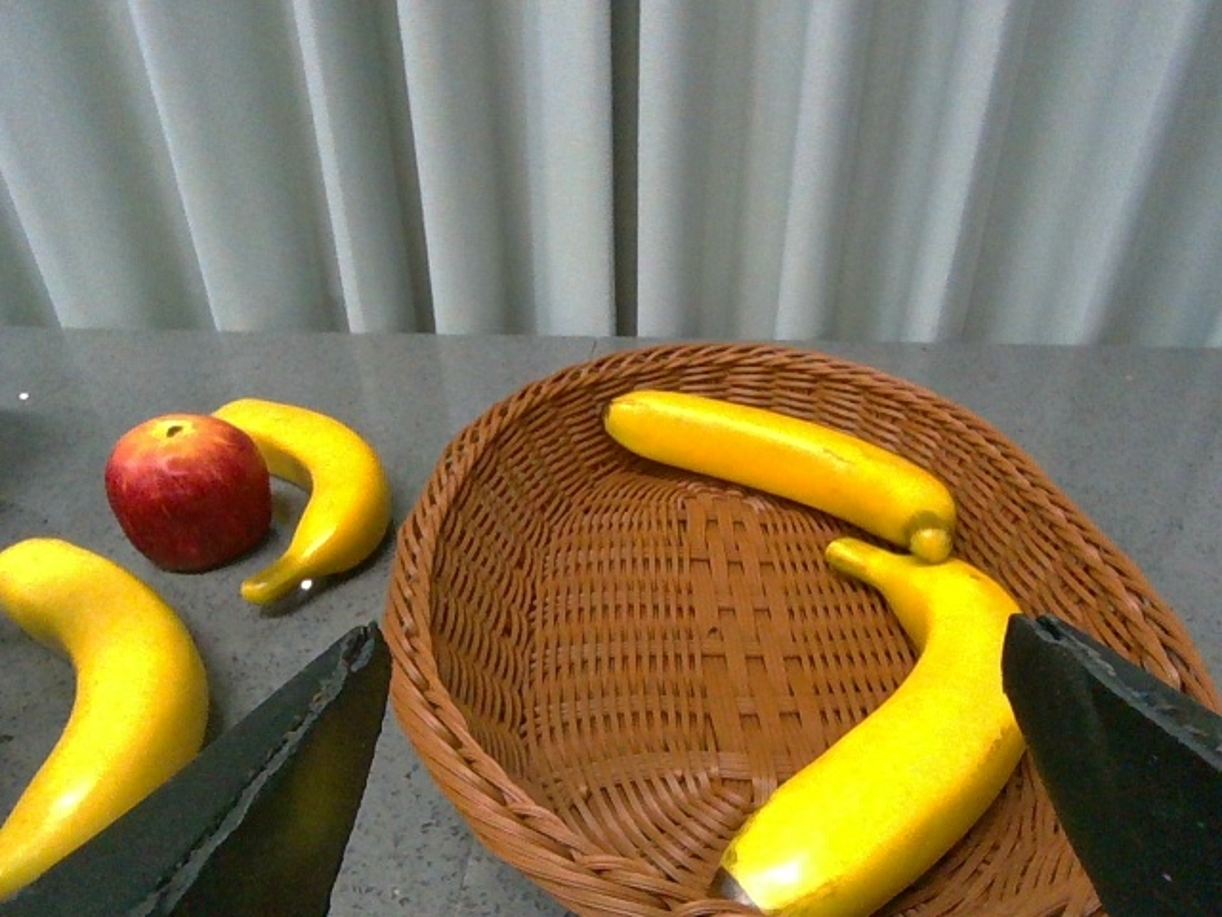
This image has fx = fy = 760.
need width of the back banana
Round it. Reply in plain English.

Probably around 4 centimetres.

What's the real length of the back banana, longest dimension? Round it. Reply in plain English.

Roughly 18 centimetres at its longest.

depth from camera for the curtain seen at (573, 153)
Round it. Reply in plain English.

Its depth is about 57 centimetres.

i need the depth for the back banana
Round it. Reply in plain English.

Its depth is about 37 centimetres.

